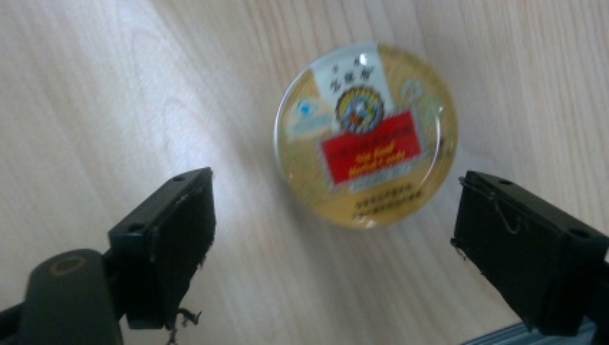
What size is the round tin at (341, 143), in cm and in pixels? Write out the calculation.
Real size ~ 7.0 cm
Opposite edges: (278, 164), (453, 106)
Size in pixels = sqrt((453 - 278)**2 + (164 - 106)**2) = 184 px
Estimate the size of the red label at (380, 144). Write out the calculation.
Real size ~ 3.6 cm
Opposite edges: (328, 163), (416, 132)
Size in pixels = sqrt((416 - 328)**2 + (163 - 132)**2) = 93 px
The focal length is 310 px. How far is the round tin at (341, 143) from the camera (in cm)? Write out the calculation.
Depth = focal length * real size / size in pixels = 310 * 7.0 / 184 = 11.8 cm
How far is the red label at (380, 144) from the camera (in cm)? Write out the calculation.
Depth = focal length * real size / size in pixels = 310 * 3.6 / 93 = 12.0 cm
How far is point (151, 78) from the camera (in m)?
0.130
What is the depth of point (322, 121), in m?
0.115
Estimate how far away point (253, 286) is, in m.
0.152
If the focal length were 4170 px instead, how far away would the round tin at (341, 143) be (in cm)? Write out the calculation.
Depth = focal length * real size / size in pixels = 4170 * 7.0 / 184 = 158.6 cm
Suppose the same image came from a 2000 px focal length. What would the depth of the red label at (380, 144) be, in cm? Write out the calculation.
Depth = focal length * real size / size in pixels = 2000 * 3.6 / 93 = 77.4 cm
